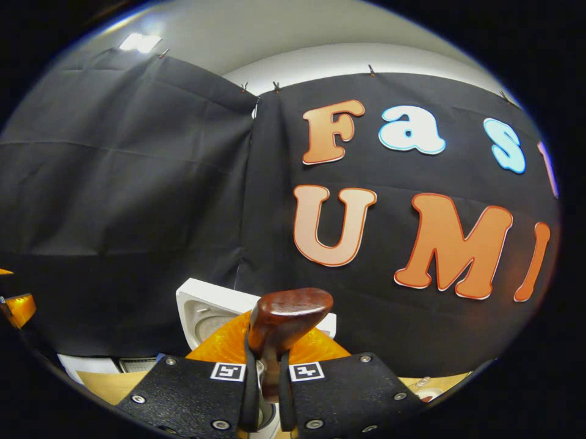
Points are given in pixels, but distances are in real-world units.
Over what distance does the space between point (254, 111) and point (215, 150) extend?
0.422 meters

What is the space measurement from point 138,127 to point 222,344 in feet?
2.685

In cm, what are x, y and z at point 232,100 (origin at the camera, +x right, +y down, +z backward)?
(-29.9, -74.9, -85.1)

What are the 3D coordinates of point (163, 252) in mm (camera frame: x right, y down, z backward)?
(-506, 148, -643)

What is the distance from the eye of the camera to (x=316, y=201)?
71.8cm

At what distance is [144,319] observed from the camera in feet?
1.729

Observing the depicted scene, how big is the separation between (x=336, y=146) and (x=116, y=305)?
3.621ft

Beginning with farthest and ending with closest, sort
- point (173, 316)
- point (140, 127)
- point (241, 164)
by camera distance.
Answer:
point (241, 164) → point (173, 316) → point (140, 127)

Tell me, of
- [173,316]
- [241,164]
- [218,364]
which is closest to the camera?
[218,364]

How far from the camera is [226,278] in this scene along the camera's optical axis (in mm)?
922

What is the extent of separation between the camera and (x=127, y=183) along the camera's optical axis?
0.496m

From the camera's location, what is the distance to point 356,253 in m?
0.619

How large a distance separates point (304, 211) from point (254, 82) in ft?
3.680

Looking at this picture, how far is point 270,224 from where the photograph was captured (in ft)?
2.840

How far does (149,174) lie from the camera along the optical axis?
22.31 inches

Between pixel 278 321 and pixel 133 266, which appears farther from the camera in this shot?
pixel 133 266

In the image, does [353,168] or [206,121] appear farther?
[206,121]

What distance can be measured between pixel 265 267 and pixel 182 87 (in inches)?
41.93

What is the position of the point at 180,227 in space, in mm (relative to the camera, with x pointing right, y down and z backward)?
(-456, 34, -704)

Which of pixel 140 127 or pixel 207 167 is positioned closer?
pixel 140 127

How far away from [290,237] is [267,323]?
2.430 ft

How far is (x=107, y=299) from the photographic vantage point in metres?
0.411

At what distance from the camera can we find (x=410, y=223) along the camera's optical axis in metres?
0.520
